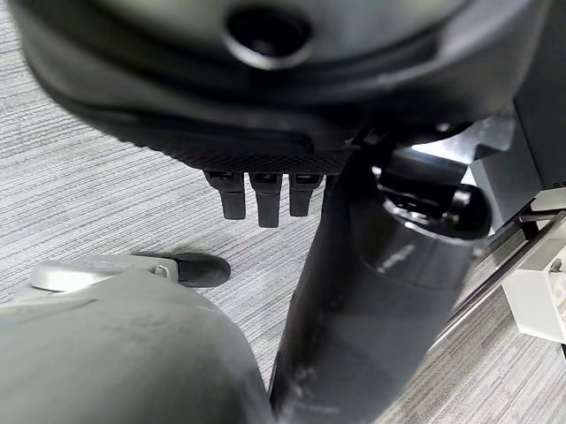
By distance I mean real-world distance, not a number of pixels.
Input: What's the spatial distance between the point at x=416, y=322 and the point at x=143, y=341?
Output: 120 mm or so.
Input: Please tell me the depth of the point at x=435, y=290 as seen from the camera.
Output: Its depth is about 64 mm.
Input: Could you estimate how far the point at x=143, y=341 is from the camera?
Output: Close to 125 mm.
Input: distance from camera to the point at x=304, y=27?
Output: About 41 mm.
